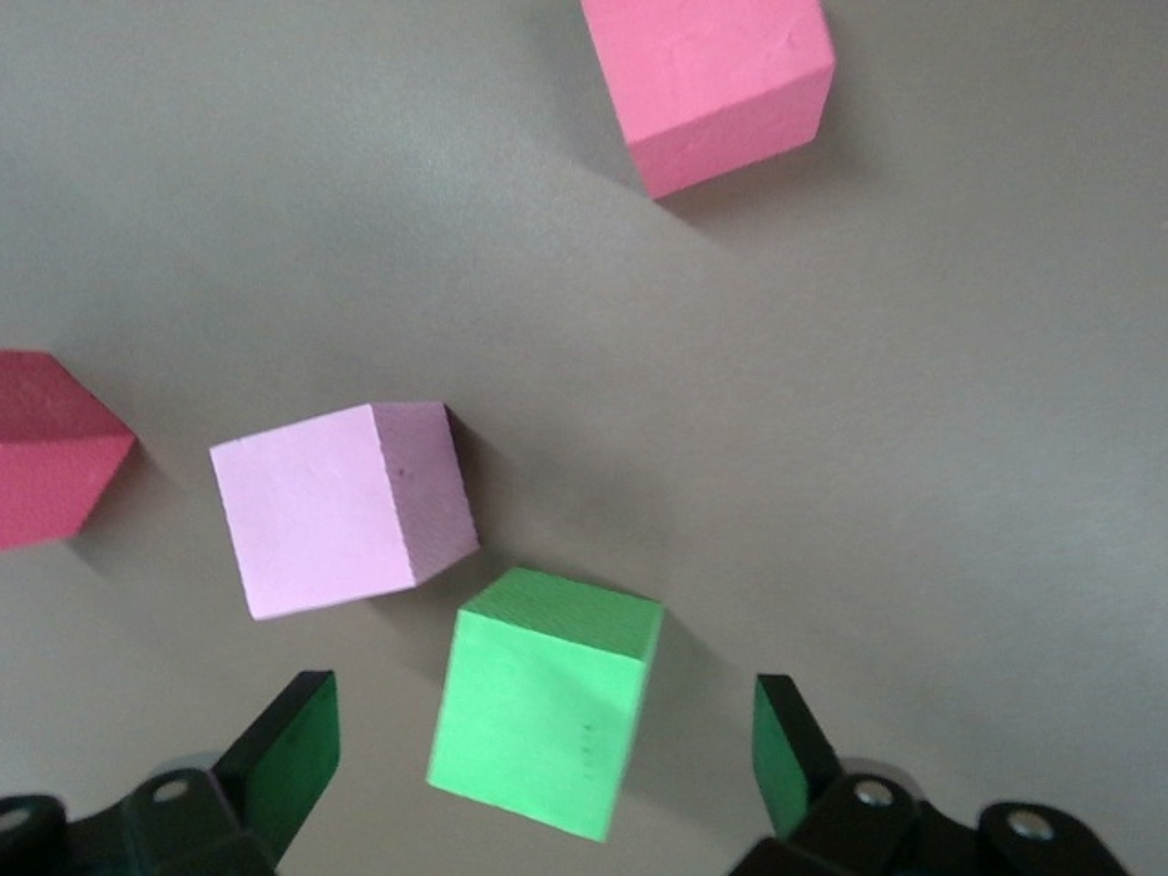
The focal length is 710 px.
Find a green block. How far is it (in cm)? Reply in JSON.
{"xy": [544, 698], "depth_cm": 21.9}
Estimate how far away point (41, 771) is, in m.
0.343
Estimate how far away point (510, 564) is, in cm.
28.1
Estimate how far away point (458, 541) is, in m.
0.265
